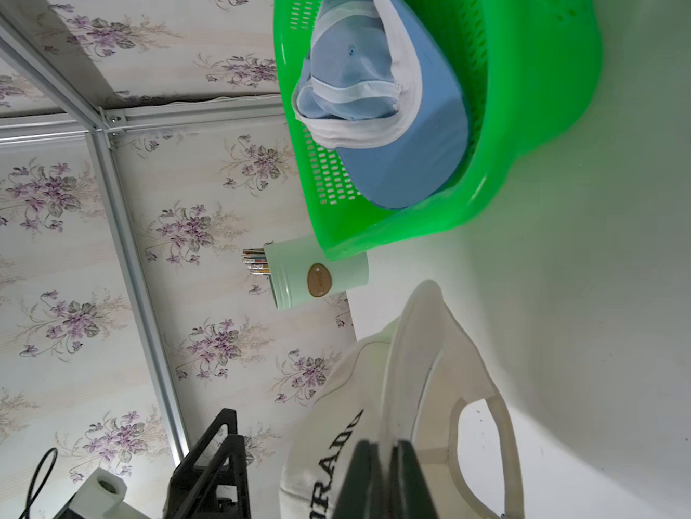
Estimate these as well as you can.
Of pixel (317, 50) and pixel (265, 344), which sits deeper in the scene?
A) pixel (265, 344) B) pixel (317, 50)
A
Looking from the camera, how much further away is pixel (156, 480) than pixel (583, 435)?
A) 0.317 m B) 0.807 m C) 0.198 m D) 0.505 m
D
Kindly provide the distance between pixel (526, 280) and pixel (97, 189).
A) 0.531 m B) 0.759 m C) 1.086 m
B
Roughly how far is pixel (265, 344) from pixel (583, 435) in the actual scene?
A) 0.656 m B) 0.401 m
A
